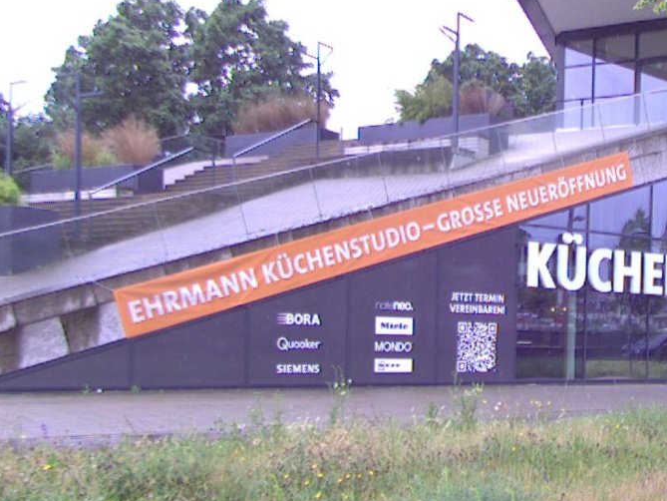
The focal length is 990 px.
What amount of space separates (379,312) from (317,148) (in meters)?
10.6

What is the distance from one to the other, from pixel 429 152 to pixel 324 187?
8.27ft

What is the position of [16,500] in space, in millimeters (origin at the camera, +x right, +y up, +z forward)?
(-1848, -1435, 6177)

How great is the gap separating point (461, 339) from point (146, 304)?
637 centimetres

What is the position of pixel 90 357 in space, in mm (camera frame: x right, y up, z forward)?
(-3834, -1700, 16804)

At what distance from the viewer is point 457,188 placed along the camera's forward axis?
20195mm

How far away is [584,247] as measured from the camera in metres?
21.5

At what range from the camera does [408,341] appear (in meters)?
19.5

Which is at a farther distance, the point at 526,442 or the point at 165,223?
the point at 165,223

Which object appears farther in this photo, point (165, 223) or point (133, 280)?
point (165, 223)

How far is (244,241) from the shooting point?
1810cm

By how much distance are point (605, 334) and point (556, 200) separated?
108 feet

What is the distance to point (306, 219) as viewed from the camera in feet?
62.2

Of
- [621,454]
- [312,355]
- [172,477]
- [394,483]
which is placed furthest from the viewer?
[312,355]

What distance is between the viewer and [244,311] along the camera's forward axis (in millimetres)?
17988

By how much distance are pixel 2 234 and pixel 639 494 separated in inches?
483

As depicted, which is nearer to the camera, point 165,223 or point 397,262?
point 397,262

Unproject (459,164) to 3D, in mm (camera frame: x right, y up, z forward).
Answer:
(2893, 1908, 22854)

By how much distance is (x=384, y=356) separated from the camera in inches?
757

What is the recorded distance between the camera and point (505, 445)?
332 inches

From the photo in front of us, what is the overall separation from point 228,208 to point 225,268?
4838 millimetres

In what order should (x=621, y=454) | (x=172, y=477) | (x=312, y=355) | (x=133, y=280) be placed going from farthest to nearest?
(x=312, y=355) → (x=133, y=280) → (x=621, y=454) → (x=172, y=477)

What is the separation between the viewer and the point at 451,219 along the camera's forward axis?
65.9ft
